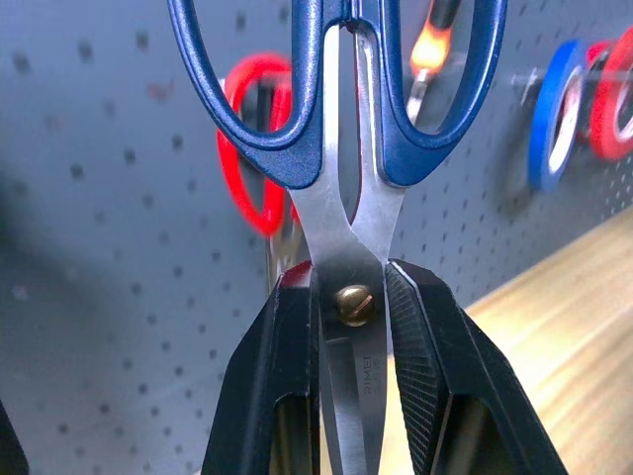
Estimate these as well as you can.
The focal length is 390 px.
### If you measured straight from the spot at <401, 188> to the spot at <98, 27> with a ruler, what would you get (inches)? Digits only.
6.8

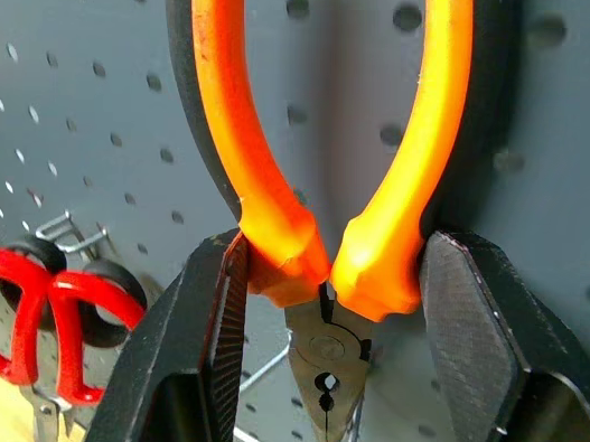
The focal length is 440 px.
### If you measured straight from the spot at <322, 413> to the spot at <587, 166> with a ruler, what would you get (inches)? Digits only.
3.8

